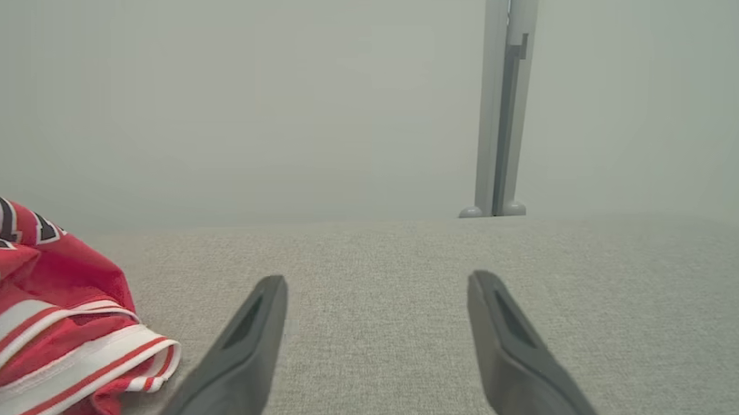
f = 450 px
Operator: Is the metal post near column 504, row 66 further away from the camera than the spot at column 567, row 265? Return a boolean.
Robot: true
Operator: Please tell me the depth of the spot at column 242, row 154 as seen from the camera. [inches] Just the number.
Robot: 27.9
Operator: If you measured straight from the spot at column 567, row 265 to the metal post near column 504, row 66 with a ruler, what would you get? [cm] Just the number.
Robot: 40.2
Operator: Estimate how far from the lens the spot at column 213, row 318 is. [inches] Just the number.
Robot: 12.0
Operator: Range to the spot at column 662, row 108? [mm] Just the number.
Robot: 674
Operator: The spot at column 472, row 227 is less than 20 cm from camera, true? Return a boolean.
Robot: false
